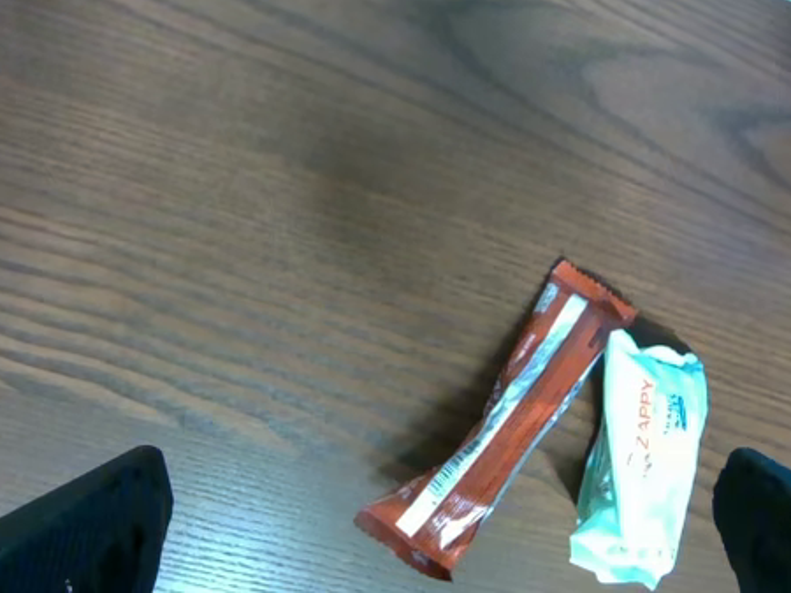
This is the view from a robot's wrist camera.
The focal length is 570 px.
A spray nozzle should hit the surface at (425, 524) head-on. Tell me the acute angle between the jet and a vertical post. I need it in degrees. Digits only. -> 11
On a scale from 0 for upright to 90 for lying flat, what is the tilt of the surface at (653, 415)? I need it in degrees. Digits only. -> 80
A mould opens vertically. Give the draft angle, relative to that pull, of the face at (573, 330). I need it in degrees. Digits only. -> 63
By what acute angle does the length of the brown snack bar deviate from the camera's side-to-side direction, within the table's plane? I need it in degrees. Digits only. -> 48
